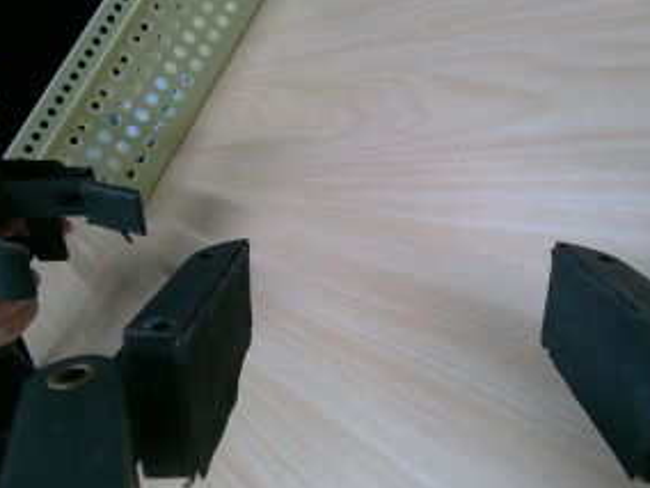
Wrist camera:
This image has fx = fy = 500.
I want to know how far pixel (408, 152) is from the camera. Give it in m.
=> Looks like 0.212 meters.
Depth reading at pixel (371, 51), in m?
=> Looks like 0.270 meters.
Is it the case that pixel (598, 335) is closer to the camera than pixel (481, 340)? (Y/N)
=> Y
